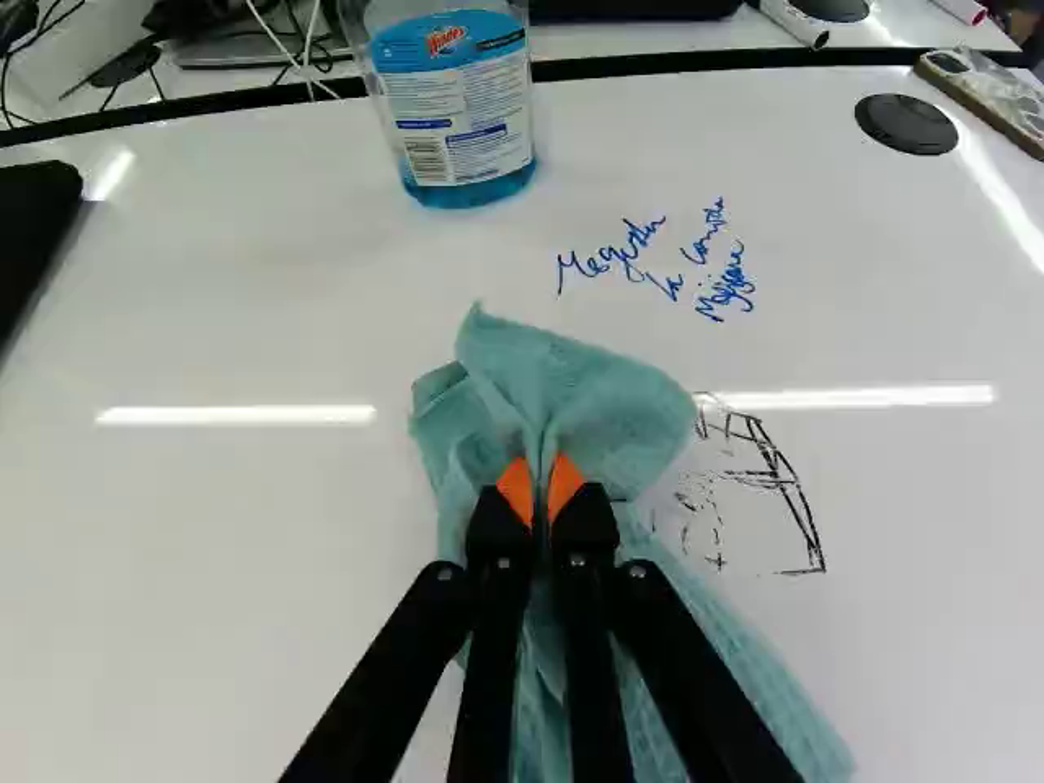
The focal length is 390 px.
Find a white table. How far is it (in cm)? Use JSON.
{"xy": [245, 296], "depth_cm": 28.9}
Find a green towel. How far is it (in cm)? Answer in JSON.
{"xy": [573, 392], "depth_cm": 18.0}
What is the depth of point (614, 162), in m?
0.333
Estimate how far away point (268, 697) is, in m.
0.185
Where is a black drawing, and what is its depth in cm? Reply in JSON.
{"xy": [798, 514], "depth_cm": 21.1}
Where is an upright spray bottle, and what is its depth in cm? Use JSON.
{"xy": [457, 115], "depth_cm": 25.4}
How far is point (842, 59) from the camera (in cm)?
38.4
